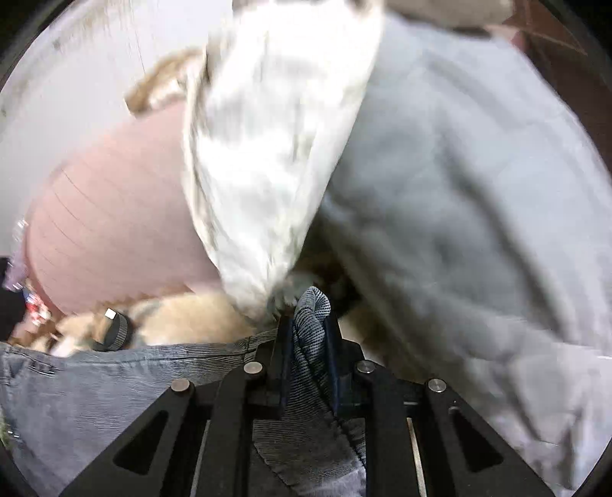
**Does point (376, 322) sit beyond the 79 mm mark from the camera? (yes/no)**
yes

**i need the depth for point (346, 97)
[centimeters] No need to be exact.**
approx. 7 cm

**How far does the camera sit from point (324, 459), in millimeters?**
approx. 96 mm

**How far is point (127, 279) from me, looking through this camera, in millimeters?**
approx. 234 mm

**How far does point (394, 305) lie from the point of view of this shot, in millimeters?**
approx. 111 mm

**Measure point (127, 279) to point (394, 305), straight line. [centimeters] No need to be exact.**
approx. 30 cm

